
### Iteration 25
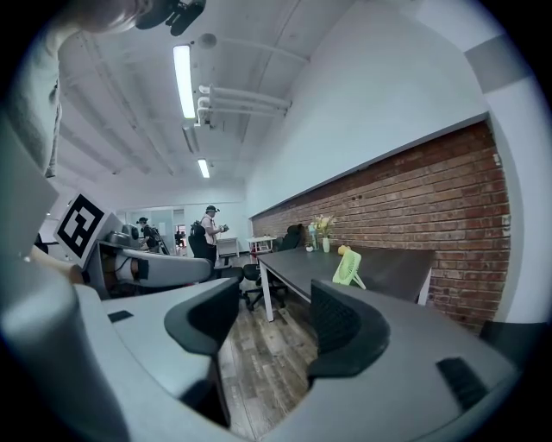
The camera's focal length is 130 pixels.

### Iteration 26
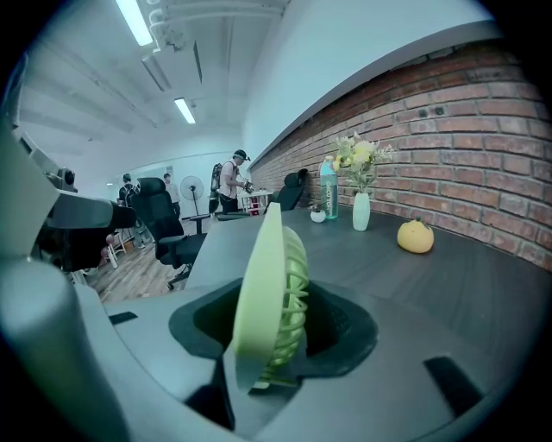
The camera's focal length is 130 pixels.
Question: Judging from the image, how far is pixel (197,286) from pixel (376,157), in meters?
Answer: 0.61 m

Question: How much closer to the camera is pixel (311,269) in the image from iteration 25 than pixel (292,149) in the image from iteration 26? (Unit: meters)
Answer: 0.58 m

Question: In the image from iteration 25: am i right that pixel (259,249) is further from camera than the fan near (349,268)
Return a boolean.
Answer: true

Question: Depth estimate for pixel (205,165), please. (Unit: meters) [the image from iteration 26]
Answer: 3.90 m

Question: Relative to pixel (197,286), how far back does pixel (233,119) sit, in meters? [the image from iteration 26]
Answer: 3.32 m

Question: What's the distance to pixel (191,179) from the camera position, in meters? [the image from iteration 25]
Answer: 4.63 m

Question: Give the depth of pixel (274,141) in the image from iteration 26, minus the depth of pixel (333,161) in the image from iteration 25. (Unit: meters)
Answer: 0.35 m

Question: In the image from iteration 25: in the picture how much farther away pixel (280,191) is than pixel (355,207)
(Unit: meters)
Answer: 1.18 m

